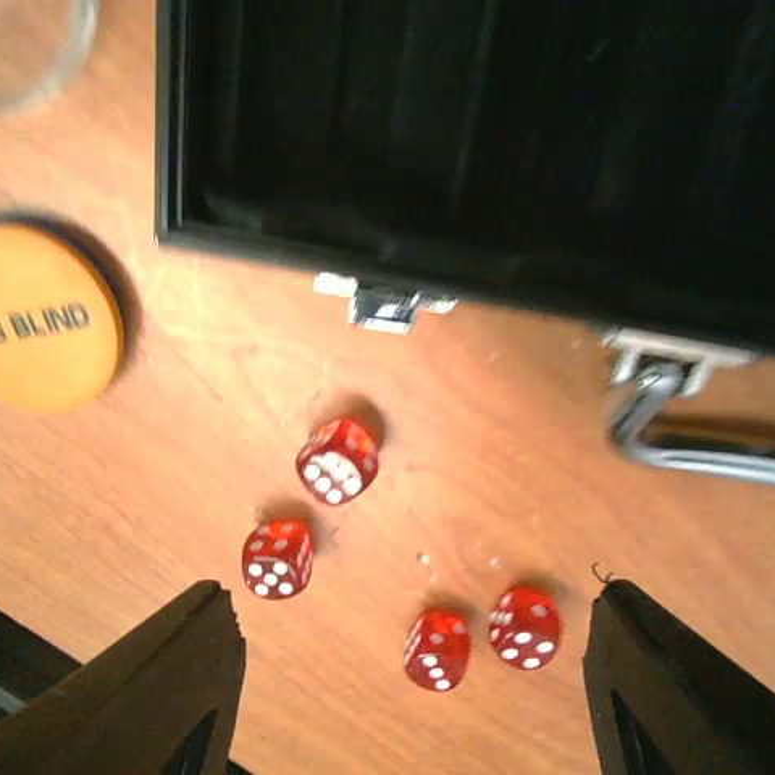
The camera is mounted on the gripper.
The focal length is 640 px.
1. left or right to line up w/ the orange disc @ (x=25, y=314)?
The orange disc @ (x=25, y=314) lies to the gripper's left.
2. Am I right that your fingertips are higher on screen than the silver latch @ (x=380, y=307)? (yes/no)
No.
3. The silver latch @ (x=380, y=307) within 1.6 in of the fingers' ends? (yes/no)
No.
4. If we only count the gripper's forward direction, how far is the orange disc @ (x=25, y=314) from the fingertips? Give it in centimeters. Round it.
The gripper's remaining advance to be level with the orange disc @ (x=25, y=314) is 7 cm.
